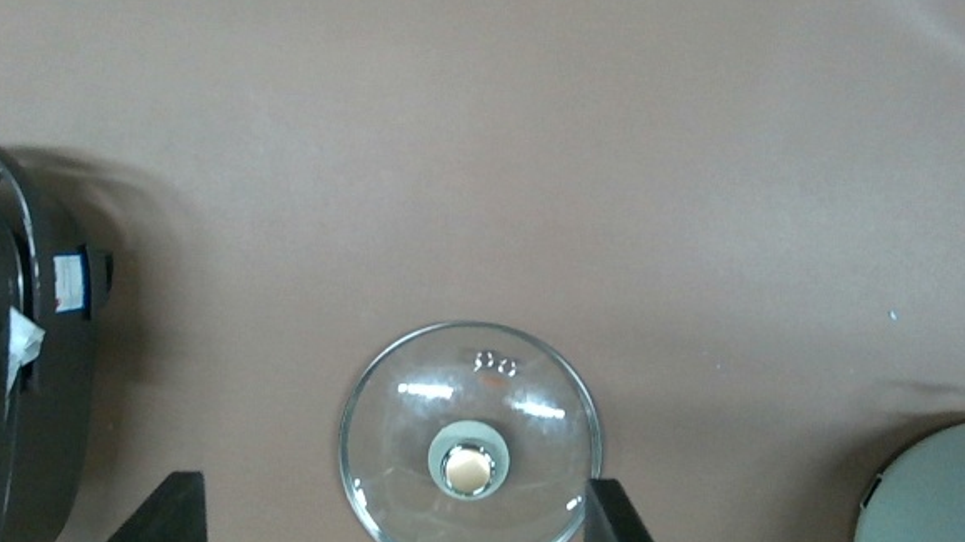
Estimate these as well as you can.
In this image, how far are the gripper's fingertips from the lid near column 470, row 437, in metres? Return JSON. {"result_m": 0.401}
